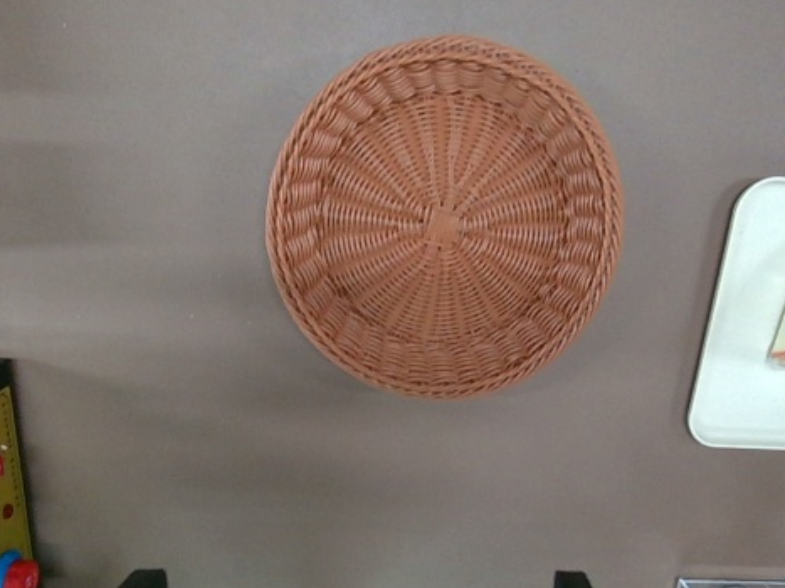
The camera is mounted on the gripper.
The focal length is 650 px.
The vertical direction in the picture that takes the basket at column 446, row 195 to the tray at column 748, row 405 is down.
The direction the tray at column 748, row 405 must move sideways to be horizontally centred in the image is left.
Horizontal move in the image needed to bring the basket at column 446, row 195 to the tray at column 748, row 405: right.
